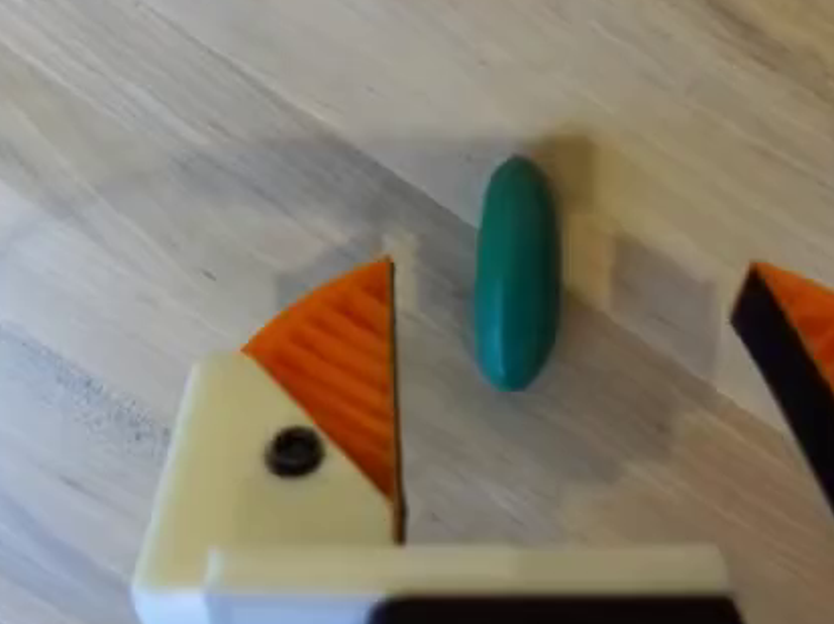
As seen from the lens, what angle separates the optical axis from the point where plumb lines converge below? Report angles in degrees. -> 4
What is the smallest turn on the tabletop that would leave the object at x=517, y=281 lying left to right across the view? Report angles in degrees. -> 89
